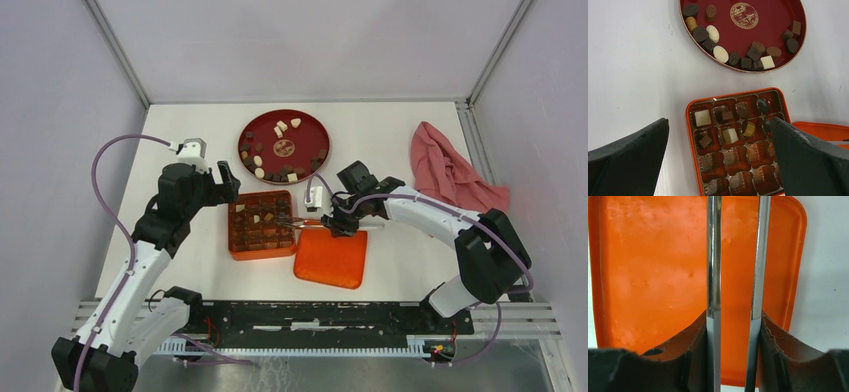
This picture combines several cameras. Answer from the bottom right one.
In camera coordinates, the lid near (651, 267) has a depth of 203 mm.
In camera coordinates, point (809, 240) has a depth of 181 mm.
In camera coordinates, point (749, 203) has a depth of 177 mm.
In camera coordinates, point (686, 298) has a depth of 208 mm.
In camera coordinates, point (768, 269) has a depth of 190 mm.
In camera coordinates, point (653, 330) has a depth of 222 mm.
